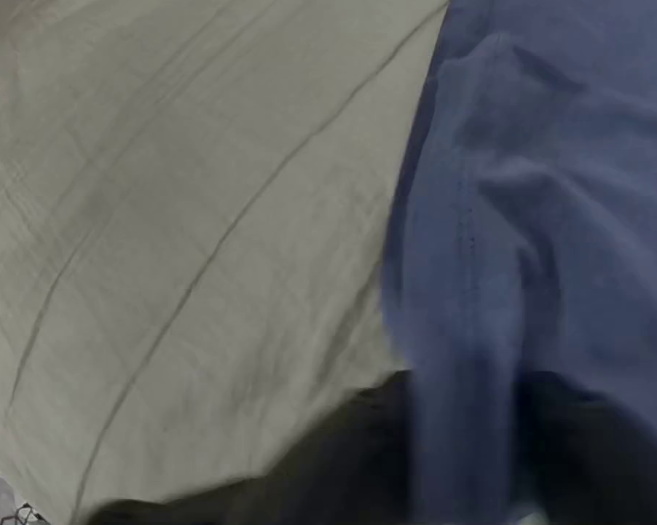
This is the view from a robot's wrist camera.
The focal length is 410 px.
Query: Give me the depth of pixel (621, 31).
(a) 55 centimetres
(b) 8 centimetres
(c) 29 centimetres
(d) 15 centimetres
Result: (d)
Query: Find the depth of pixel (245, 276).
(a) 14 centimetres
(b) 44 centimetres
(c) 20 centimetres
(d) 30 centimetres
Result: (a)
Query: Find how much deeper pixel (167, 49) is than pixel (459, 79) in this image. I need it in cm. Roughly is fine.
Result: 3 centimetres
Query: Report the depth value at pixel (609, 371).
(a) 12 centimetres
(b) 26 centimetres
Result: (a)
